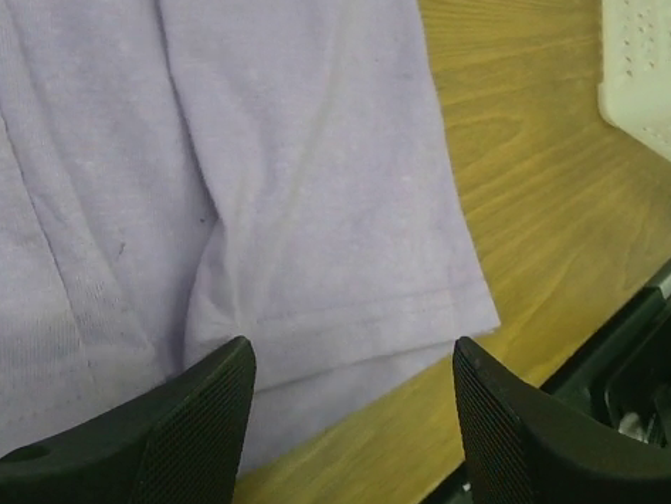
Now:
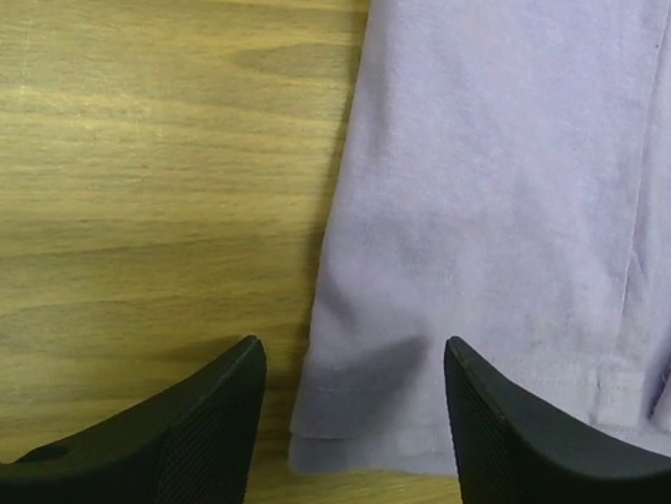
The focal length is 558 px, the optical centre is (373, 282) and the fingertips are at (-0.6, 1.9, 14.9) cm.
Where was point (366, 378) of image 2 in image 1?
out of view
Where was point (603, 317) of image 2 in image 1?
[33, 304]
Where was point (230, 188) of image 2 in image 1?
out of view
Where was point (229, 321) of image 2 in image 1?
out of view
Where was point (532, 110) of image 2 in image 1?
out of view
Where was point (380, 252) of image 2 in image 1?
out of view
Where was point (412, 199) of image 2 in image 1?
out of view
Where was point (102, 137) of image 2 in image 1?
out of view
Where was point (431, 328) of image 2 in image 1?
out of view
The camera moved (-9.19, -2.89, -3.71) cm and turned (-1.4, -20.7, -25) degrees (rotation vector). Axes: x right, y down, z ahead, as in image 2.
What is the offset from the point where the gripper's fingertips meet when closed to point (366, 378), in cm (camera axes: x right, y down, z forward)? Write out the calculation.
Same point in image 1: out of view, so can't triangulate
Depth ≈ 15.7 cm
Right of the camera = (x - centre x) × depth / focal length = (366 - 373) × 15.7 / 558 = -0.2 cm
Down from the camera = (y - centre y) × depth / focal length = (378 - 282) × 15.7 / 558 = 2.7 cm
Offset = (right, down, depth) - fingertips = (-0.2, 2.7, 15.7) - (-0.6, 1.9, 14.9) = (0.4, 0.8, 0.8) cm
Is that point where the fingertips would close? maybe
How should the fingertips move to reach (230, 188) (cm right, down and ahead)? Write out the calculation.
Same point in image 1: out of view, so can't triangulate
Depth ≈ 14.4 cm
Right of the camera = (x - centre x) × depth / focal length = (230 - 373) × 14.4 / 558 = -3.7 cm
Down from the camera = (y - centre y) × depth / focal length = (188 - 282) × 14.4 / 558 = -2.4 cm
Offset = (right, down, depth) - fingertips = (-3.7, -2.4, 14.4) - (-0.6, 1.9, 14.9) = (-3.1, -4.3, -0.5) cm
Is that point where the fingertips would close? no
